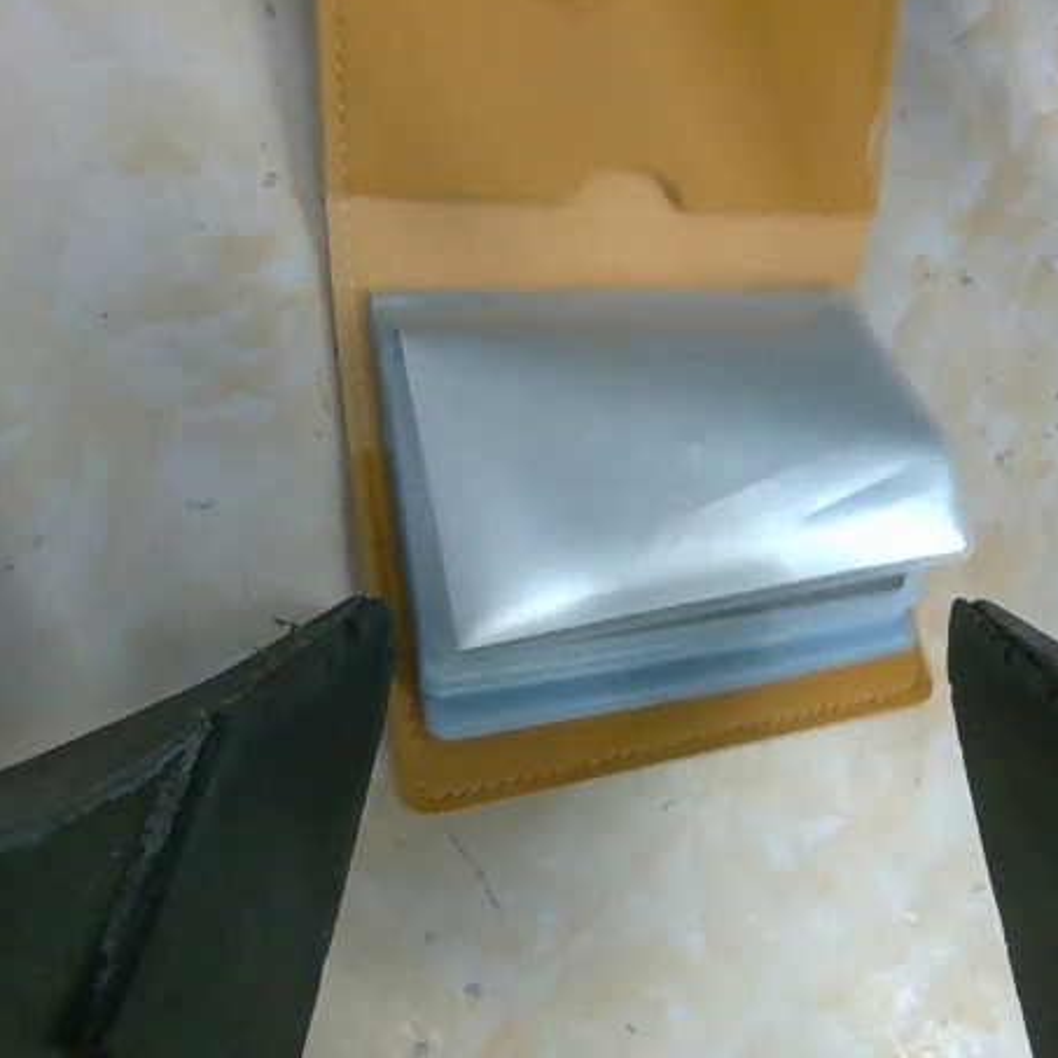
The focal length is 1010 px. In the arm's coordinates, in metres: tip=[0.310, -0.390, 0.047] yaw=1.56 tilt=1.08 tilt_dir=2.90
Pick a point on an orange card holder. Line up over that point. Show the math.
Orange card holder: pixel (594, 78)
Where the gripper would land: (645, 629)
Offset right in the picture ≈ -0.009 m
Offset up in the picture ≈ 0.094 m
Picture right, in the arm's axes = (cos(yaw), sin(yaw)) = (cos(1.56), sin(1.56)) = (0.011, 1.000)
Picture up, in the arm's axes = (-sin(yaw), cos(yaw)) = (-1.000, 0.011)
Move = offset right · picture right + offset up · picture up = -0.009 · (0.011, 1.000) + 0.094 · (-1.000, 0.011) = (-0.094, -0.008) m
Target = tip + move = (0.310, -0.390) + (-0.094, -0.008) = (0.216, -0.398) m
Length of the move = √((-0.094)² + (-0.008)²) = 0.094 m
Lined up already (within 0.02 m)? 0.094 ≥ 0.02, so no
